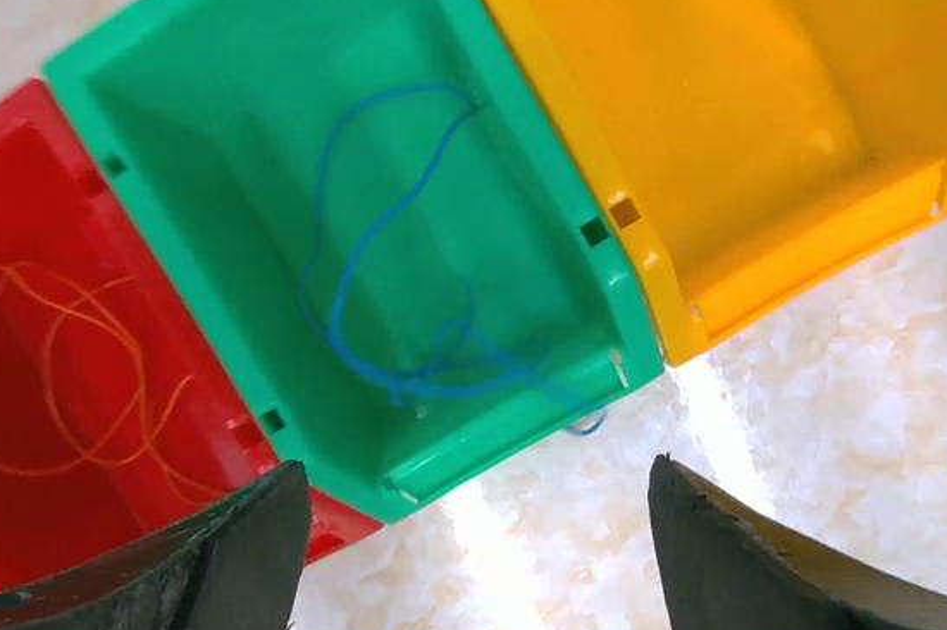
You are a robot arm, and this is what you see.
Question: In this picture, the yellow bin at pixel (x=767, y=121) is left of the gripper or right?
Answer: Right

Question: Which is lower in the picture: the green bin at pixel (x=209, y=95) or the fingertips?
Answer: The fingertips

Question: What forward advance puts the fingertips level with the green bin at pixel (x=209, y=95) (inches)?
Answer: 5.9 in

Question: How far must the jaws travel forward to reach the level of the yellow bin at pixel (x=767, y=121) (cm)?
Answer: 16.1 cm

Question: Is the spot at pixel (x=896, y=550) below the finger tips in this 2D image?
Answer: Yes

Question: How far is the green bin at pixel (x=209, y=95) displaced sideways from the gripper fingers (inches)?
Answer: Left by 3.8 in

